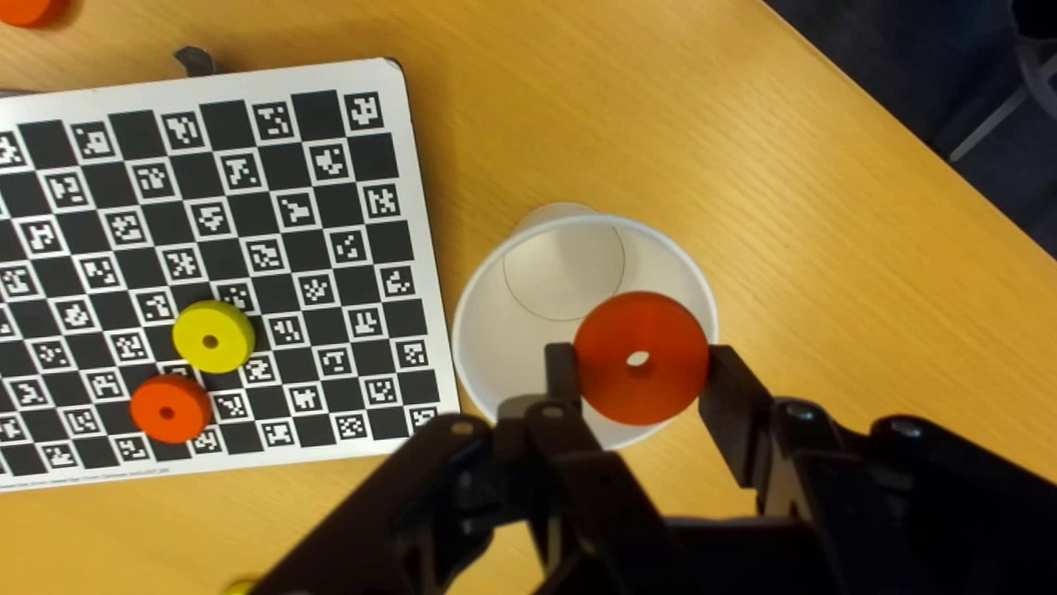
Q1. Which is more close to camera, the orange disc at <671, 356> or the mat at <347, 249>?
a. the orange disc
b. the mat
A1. a. the orange disc

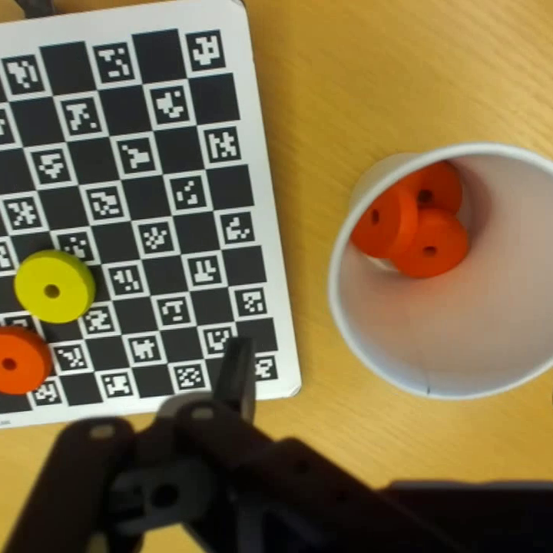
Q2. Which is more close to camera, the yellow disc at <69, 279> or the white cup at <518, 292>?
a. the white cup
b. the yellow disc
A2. a. the white cup

